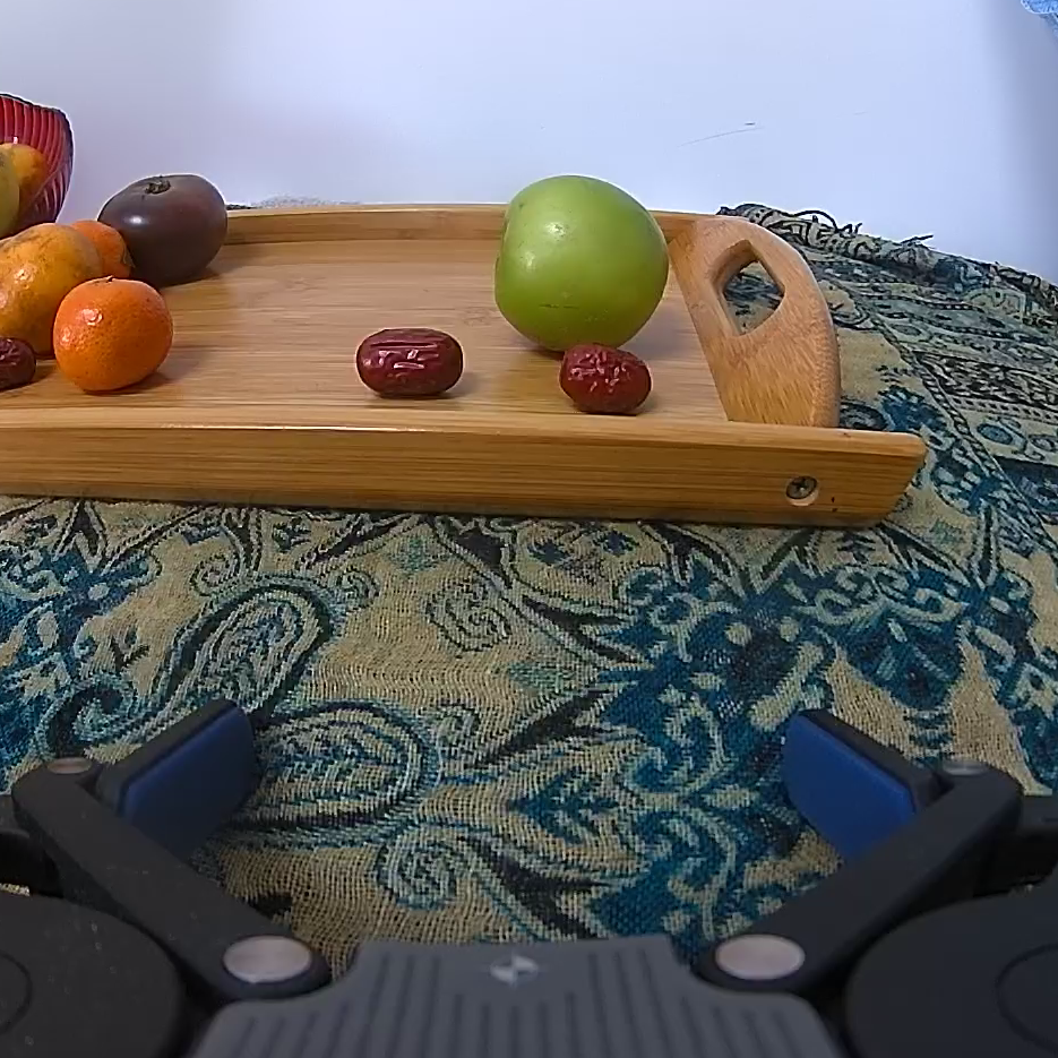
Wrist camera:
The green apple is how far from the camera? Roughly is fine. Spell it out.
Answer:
Two hundred forty-eight millimetres
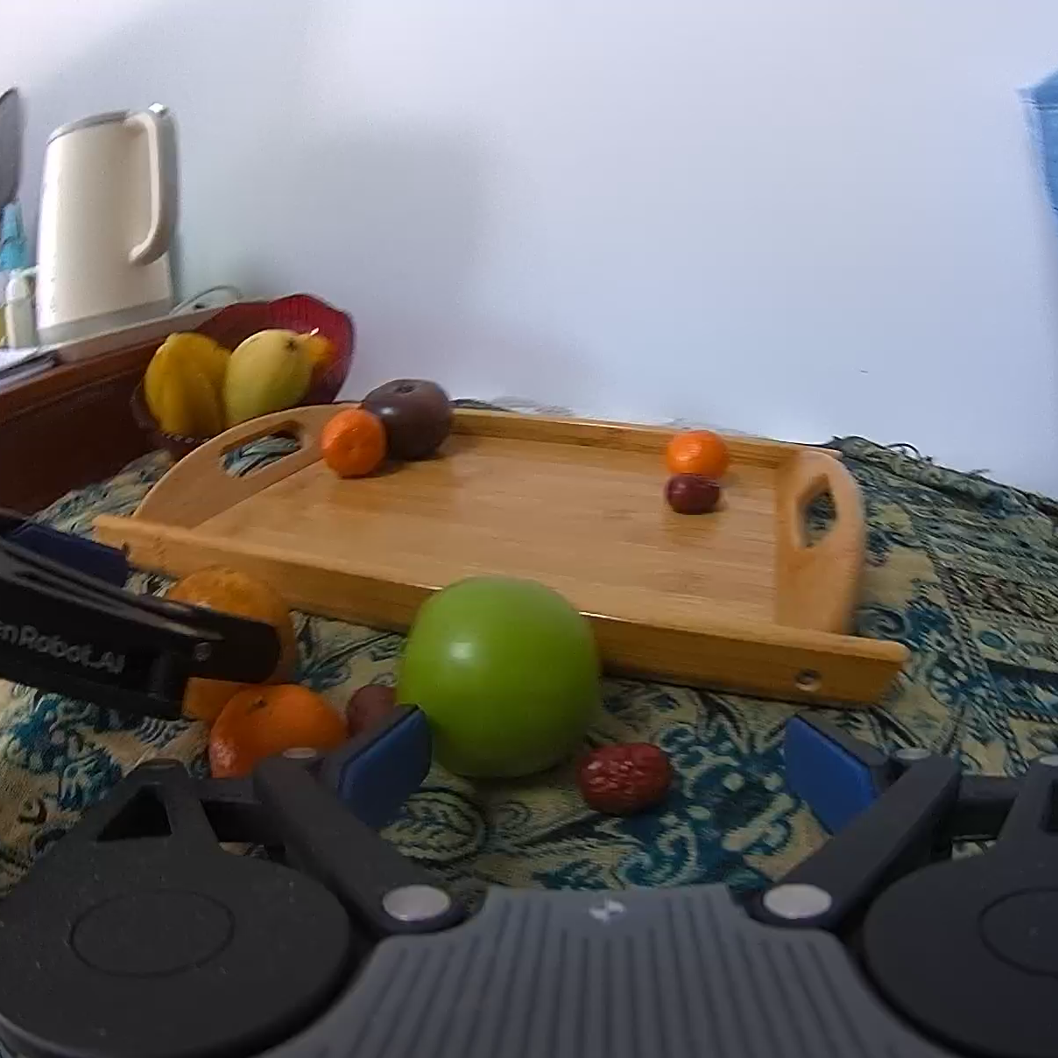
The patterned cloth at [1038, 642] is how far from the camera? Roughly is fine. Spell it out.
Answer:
Two hundred fifty-eight millimetres
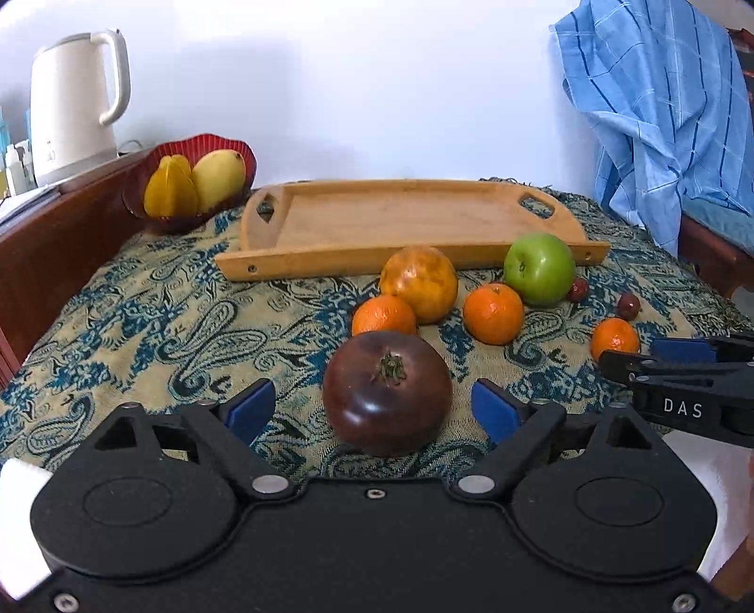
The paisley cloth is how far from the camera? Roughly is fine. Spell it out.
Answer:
Two hundred forty-one millimetres
